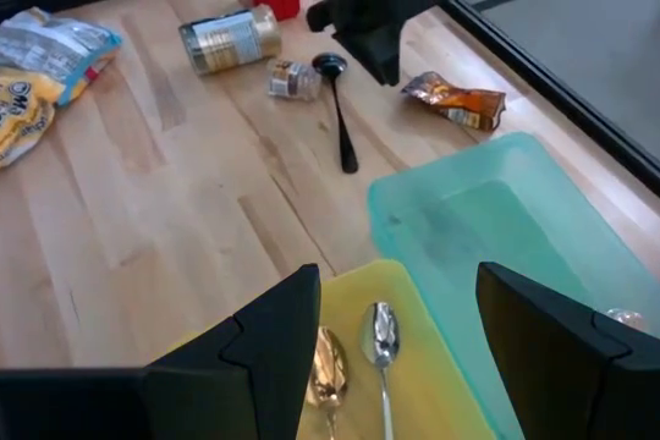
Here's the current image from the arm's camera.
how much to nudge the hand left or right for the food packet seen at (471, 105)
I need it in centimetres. 11 cm right
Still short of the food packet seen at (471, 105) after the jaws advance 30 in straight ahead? no
